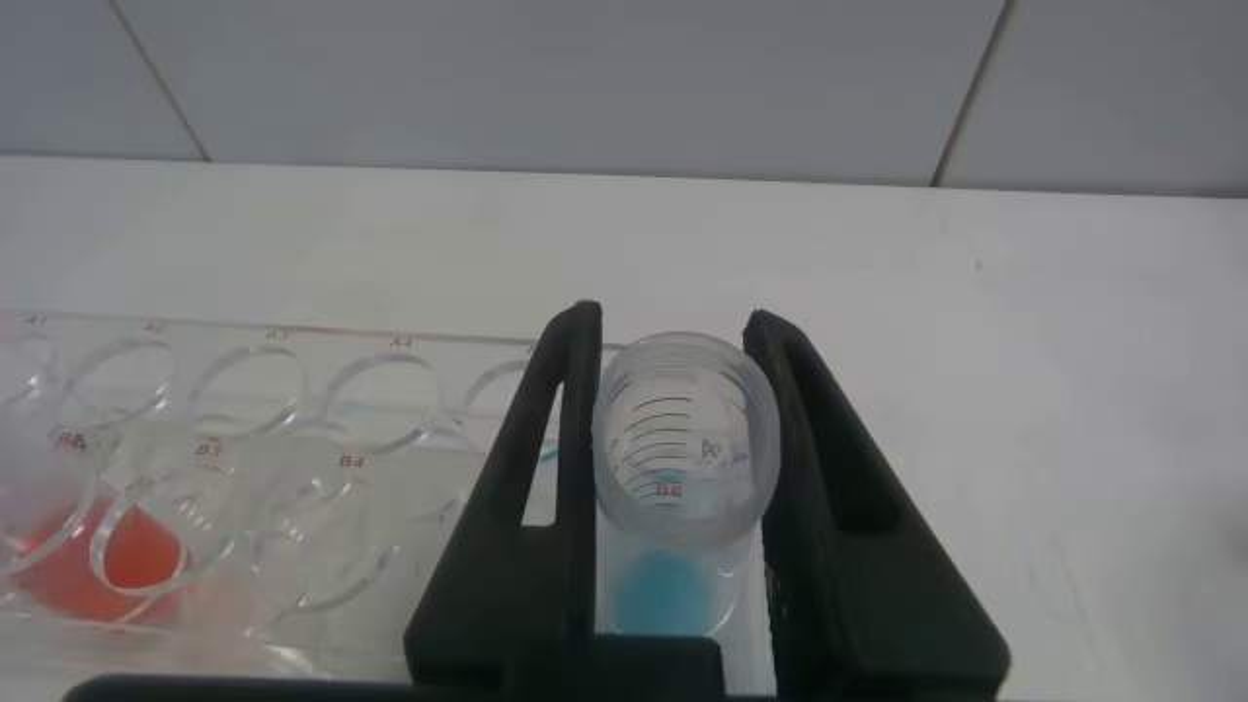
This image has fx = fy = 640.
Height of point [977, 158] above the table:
0.7 in
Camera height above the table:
7.8 in
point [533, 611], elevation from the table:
5.1 in
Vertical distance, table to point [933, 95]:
1.9 in
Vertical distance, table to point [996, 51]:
2.7 in
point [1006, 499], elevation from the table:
0.0 in
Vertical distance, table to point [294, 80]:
2.0 in
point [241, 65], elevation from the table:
2.3 in
